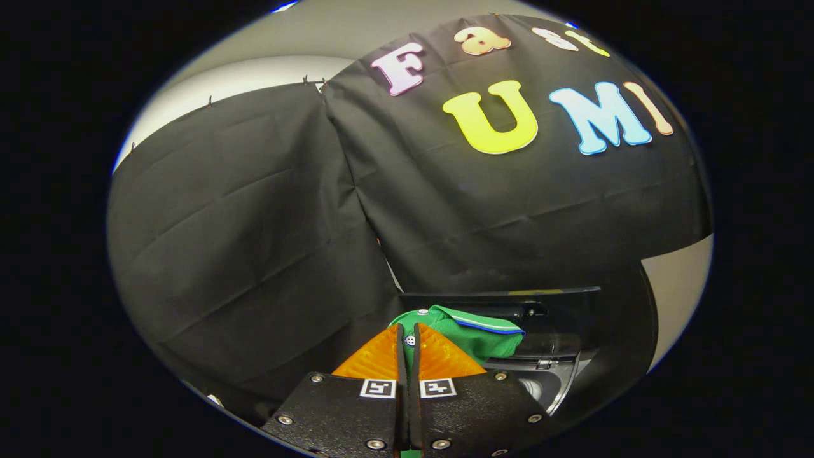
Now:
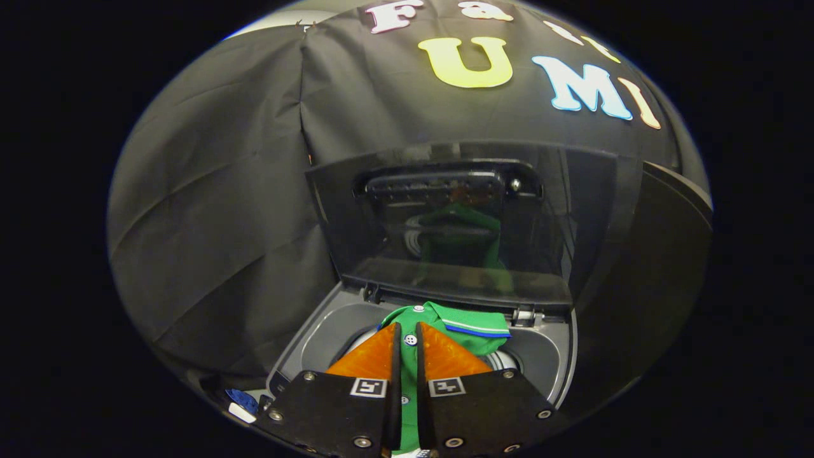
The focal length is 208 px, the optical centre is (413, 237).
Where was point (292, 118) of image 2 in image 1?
[354, 206]
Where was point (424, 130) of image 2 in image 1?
[474, 207]
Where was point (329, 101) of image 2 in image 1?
[383, 186]
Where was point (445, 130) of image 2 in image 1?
[493, 206]
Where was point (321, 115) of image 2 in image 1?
[380, 200]
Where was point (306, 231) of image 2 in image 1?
[387, 303]
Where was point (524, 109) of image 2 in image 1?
[556, 164]
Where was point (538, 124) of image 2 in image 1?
[572, 179]
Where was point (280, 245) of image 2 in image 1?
[366, 314]
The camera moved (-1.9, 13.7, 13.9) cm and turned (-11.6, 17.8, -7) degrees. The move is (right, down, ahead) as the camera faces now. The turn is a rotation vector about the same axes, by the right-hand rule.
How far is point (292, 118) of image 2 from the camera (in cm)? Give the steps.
In image 1: (354, 206)
Lens distortion: too large to triangulate
Depth ~ 52.7 cm
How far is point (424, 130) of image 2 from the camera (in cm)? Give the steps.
In image 1: (474, 207)
Lens distortion: too large to triangulate
Depth ~ 59.7 cm
